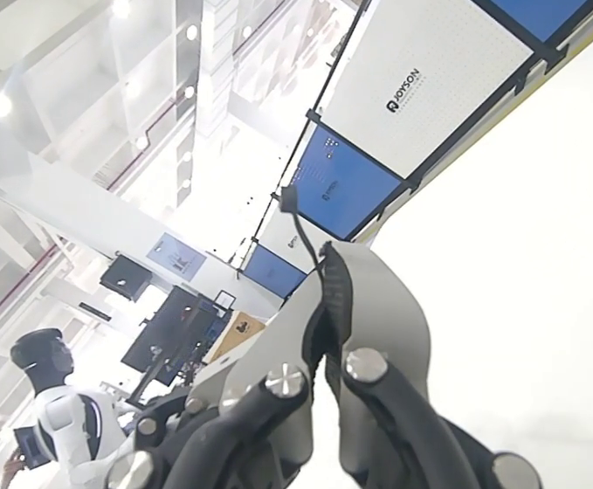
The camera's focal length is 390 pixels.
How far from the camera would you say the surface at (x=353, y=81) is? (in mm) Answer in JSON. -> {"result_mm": 2434}
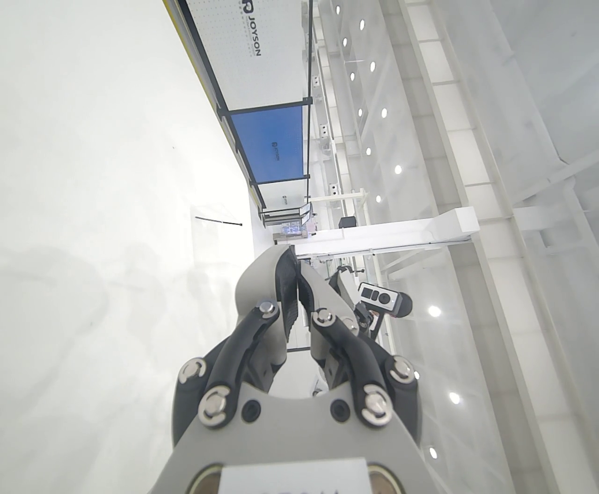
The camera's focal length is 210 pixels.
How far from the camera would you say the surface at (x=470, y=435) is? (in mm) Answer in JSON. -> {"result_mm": 3165}
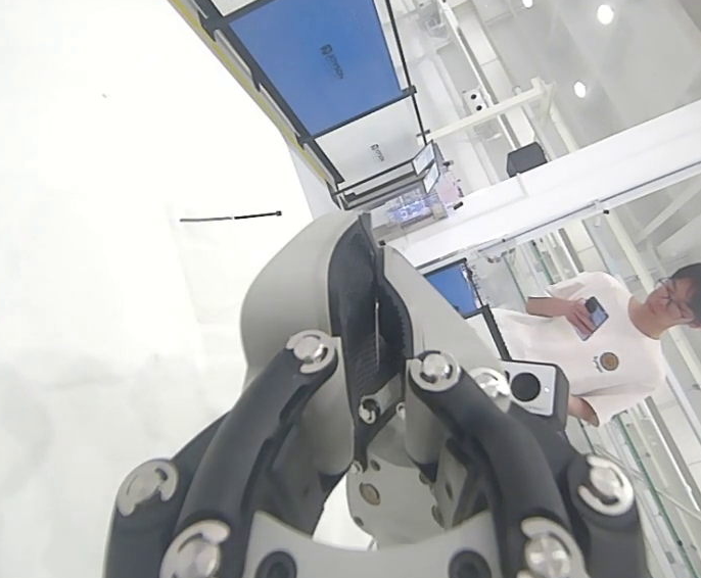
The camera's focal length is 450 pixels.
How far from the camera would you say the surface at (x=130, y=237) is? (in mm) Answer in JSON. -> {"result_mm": 270}
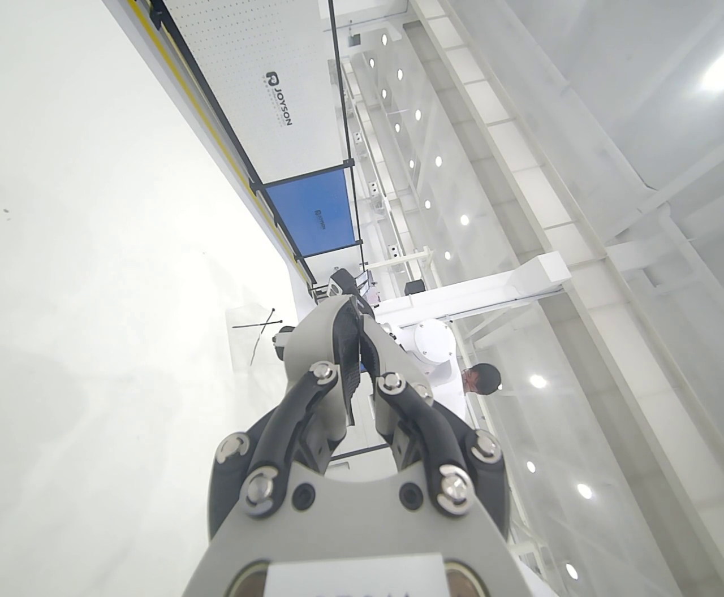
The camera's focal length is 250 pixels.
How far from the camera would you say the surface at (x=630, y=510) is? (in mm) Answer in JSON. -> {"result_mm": 2710}
